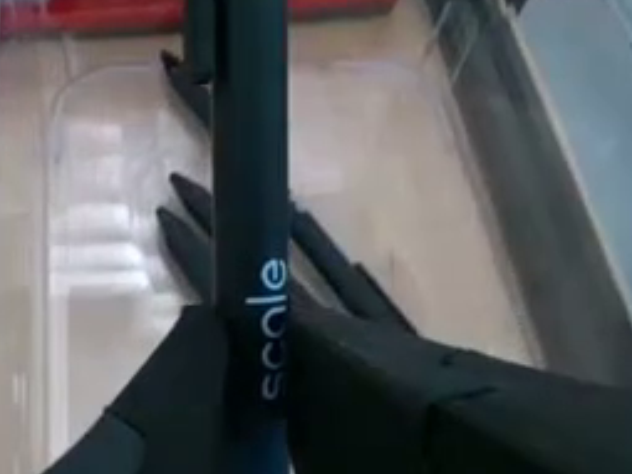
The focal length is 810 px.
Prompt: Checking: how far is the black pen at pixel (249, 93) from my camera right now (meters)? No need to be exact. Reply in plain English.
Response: Measured from the camera, the black pen at pixel (249, 93) is 0.10 m away.

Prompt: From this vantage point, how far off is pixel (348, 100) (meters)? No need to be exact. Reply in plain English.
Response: Pixel (348, 100) sits 0.30 m from the camera.

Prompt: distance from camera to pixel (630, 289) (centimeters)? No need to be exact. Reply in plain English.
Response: From where the picture was taken, pixel (630, 289) is about 27 cm away.

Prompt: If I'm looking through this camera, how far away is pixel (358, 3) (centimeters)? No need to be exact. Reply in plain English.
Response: Pixel (358, 3) lies at roughly 32 cm from the camera.

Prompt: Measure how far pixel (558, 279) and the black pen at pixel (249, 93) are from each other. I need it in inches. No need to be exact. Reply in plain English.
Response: The actual distance between pixel (558, 279) and the black pen at pixel (249, 93) is close to 8 in.

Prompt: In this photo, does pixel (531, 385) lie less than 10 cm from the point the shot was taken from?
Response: yep

